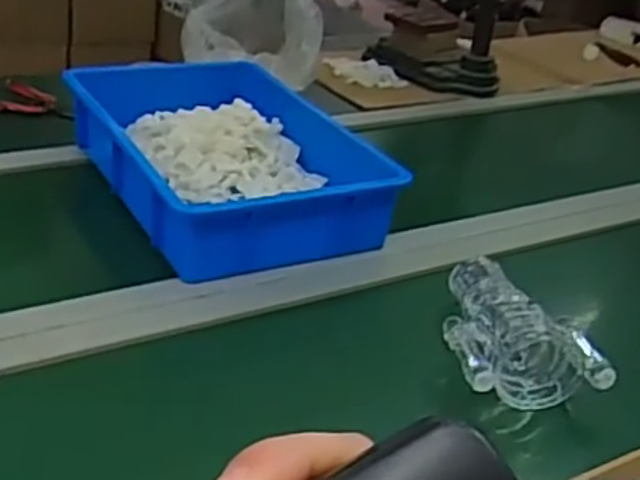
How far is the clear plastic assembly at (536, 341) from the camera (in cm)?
82.5
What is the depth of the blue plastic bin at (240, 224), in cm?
104.4
